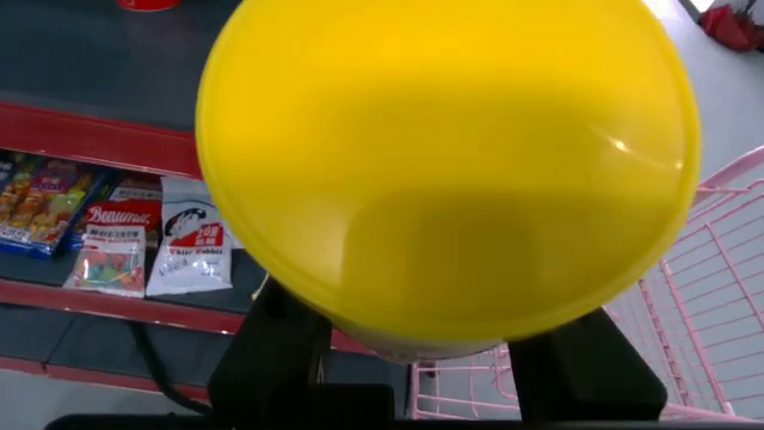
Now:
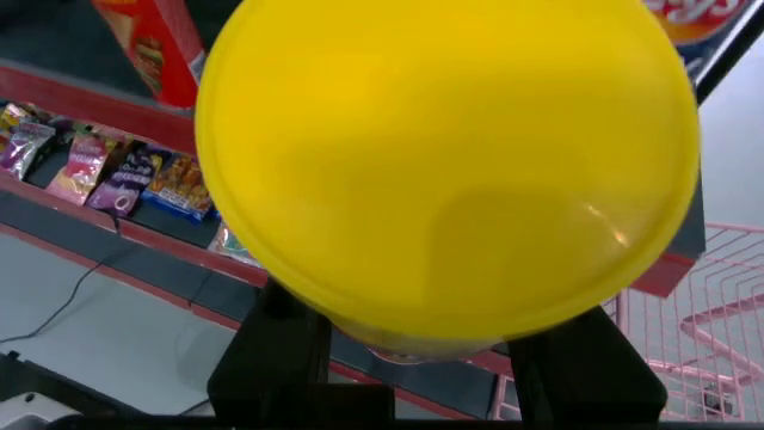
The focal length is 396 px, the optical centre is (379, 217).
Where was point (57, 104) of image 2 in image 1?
out of view
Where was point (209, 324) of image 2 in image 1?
[76, 385]
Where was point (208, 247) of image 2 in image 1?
[64, 285]
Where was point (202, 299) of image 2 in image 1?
[62, 357]
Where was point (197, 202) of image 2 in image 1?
[43, 233]
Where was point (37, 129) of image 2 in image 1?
out of view
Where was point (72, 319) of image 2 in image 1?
out of view
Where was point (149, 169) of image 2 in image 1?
out of view
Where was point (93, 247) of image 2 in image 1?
out of view
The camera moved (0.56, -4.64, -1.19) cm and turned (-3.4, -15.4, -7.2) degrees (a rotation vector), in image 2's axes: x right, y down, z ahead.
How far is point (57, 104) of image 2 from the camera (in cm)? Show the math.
Match in image 1: out of view, so can't triangulate
Depth ≈ 44.5 cm
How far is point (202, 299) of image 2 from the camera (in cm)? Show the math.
Match in image 1: (62, 357)
Lens distortion: small
Corrected for the turn = (62, 357) rotated by (3.4, 15.4, 7.2) degrees = (201, 284)
Shift in y = 284 - 299 = -15 px
Pixels from centre = 284 - 217 = 67 px
Depth = (focal length * move down - pixels from centre * move ahead) / shift = (396 * (-4.64) - 67 * (-1.19)) / (-15) = (-1837.44 - (-79.73)) / (-15) = -1757.71 / (-15) = 117.2 cm
